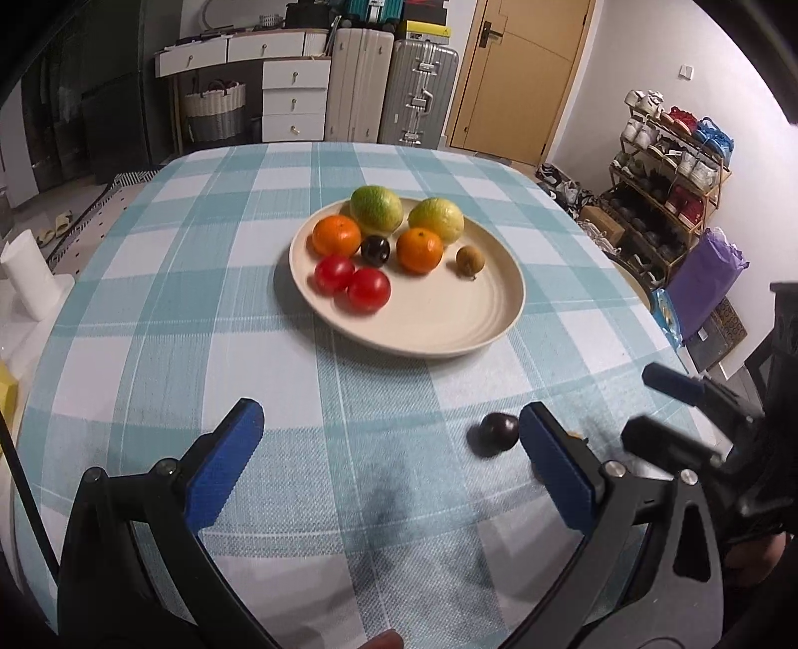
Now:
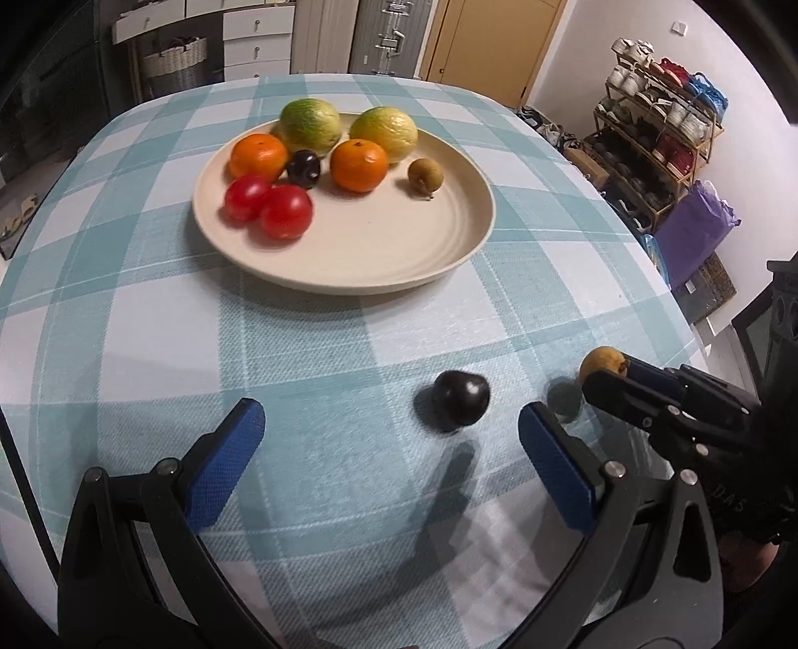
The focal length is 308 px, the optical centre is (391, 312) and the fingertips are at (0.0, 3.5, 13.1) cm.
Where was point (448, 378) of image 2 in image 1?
[491, 418]
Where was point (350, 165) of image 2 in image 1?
[415, 252]
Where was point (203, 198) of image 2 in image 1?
[295, 268]
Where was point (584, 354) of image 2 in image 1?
[590, 402]
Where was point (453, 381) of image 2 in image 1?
[495, 420]
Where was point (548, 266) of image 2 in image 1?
[565, 333]
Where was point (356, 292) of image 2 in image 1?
[424, 356]
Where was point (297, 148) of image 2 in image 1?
[368, 230]
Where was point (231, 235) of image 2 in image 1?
[322, 302]
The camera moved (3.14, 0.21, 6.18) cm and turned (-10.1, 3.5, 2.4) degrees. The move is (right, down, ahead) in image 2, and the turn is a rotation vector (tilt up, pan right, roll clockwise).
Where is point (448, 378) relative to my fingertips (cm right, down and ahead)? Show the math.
Same point in image 1: (491, 418)
Lens distortion: too large to triangulate
Depth by eye: about 14.0 cm
Right of the camera = (x - centre x) * depth / focal length = (448 - 391) * 14.0 / 308 = 2.6 cm
Down from the camera = (y - centre y) * depth / focal length = (378 - 312) * 14.0 / 308 = 3.0 cm
From the fingertips = (right, down, depth) - fingertips = (2.6, 3.0, 14.0) - (0.0, 3.5, 13.1) = (2.6, -0.5, 0.9) cm
Between the fingers? maybe
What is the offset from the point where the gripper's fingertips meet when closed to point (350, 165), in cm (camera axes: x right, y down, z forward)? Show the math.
Same point in image 1: (415, 252)
Lens distortion: too large to triangulate
Depth by eye: about 20.1 cm
Right of the camera: about -3.0 cm
Down from the camera: about -10.5 cm
From the fingertips = (right, down, depth) - fingertips = (-3.0, -10.5, 20.1) - (0.0, 3.5, 13.1) = (-3.0, -14.0, 7.0) cm
Between the fingers? no
